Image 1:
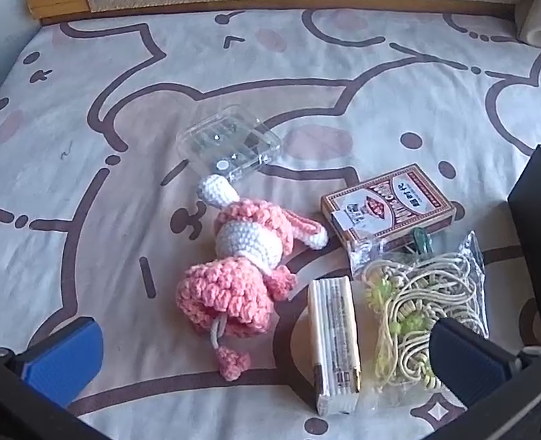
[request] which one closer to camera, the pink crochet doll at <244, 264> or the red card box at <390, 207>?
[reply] The pink crochet doll
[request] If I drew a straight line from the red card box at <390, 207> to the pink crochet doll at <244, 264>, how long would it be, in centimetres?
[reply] 12.6 centimetres
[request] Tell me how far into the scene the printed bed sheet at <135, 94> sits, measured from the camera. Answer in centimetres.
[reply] 48.3 centimetres
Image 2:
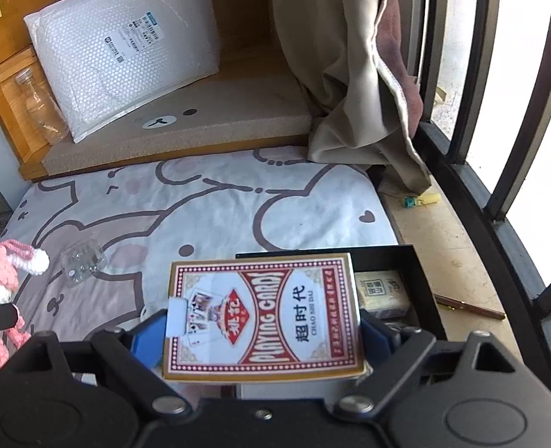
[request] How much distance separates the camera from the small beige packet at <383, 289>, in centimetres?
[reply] 33.8 centimetres
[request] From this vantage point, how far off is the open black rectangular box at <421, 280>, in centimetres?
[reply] 30.8 centimetres
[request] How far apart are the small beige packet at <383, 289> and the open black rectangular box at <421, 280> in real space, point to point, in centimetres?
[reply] 4.7 centimetres
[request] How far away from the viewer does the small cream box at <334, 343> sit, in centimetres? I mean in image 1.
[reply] 27.7 centimetres
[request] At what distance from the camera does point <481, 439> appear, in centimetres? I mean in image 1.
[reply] 6.6 centimetres
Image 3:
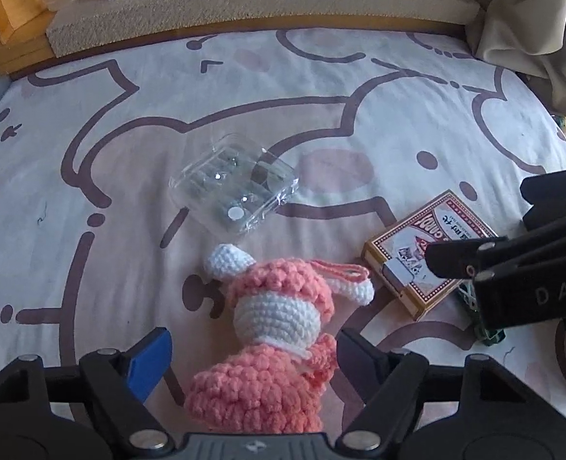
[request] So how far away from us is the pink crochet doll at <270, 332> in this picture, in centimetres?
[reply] 16.6 centimetres
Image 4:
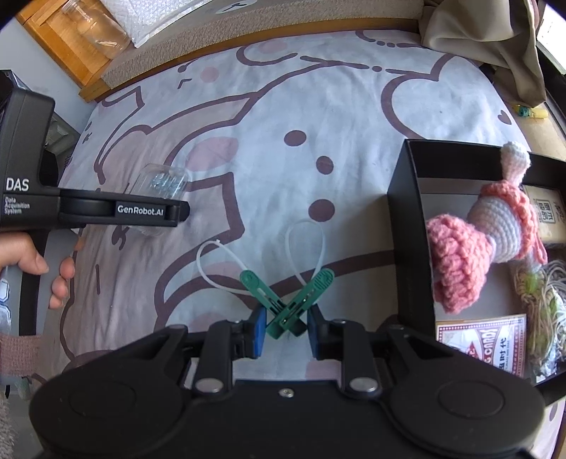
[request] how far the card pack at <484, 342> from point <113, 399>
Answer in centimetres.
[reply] 20.3 centimetres
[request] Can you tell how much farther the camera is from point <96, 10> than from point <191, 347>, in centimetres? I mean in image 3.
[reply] 10.9 centimetres
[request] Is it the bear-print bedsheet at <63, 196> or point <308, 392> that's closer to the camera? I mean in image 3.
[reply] Point <308, 392>
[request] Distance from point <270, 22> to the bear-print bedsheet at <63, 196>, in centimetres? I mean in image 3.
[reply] 30.1 centimetres
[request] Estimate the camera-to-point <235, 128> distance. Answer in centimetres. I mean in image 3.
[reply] 29.4 centimetres
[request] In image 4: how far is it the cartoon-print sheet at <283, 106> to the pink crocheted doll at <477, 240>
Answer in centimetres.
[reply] 22.8 centimetres
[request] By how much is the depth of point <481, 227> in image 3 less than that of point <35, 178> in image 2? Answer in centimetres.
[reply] 32.3 centimetres
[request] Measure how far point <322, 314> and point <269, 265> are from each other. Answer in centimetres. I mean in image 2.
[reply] 3.1 centimetres
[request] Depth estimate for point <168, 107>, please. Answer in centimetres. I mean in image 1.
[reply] 47.0 centimetres
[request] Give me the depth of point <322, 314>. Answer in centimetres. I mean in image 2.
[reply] 12.0 centimetres
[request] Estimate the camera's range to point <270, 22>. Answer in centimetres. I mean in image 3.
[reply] 37.7 centimetres
